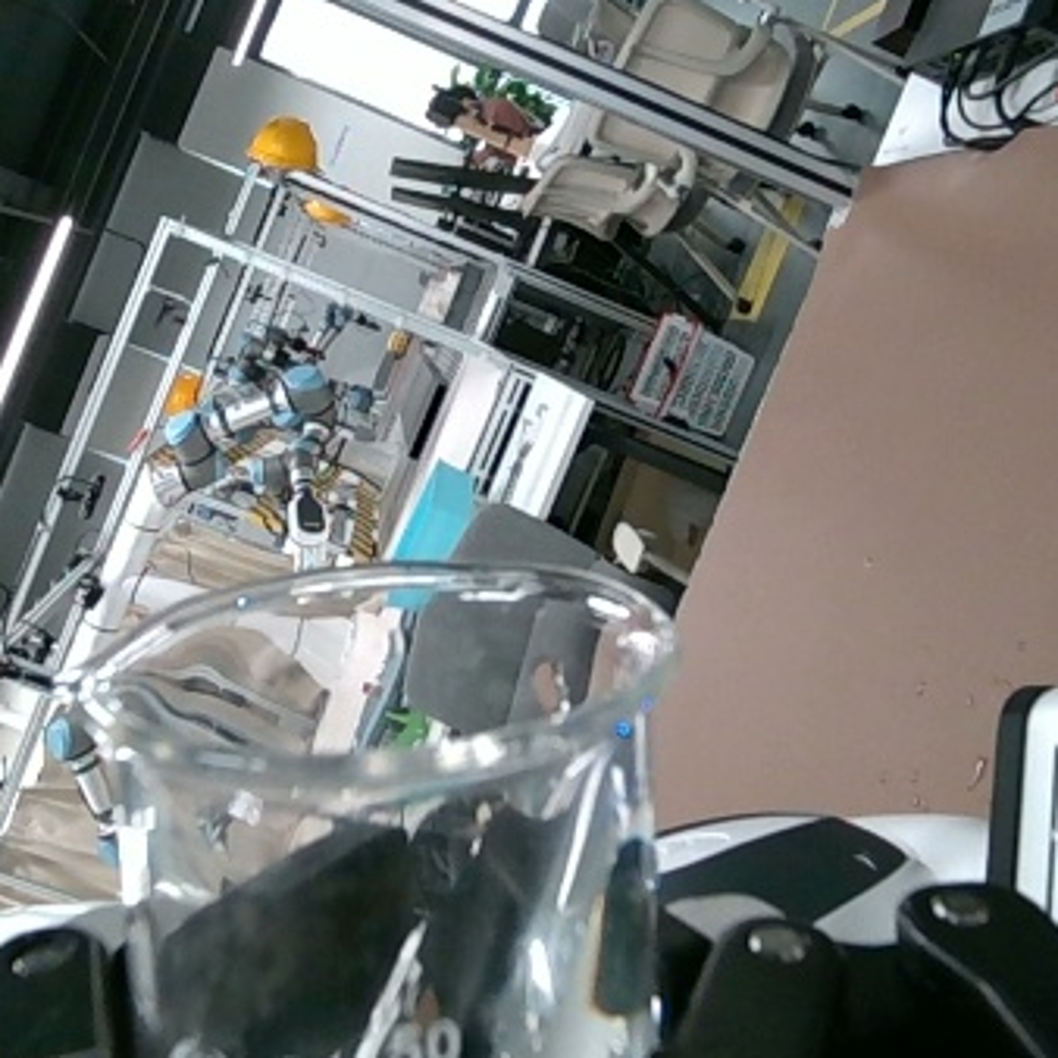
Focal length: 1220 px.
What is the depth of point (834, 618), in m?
1.02
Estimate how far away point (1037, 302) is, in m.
0.90
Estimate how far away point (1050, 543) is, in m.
0.78
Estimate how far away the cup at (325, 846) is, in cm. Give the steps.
Real size: about 4.3 cm
Endpoints: (123, 846), (649, 846)
Size in the image = 649 - 123 = 526 px
Distance = focal length * real size / size in the image = 1220 * 4.3 / 526 = 10.0 cm
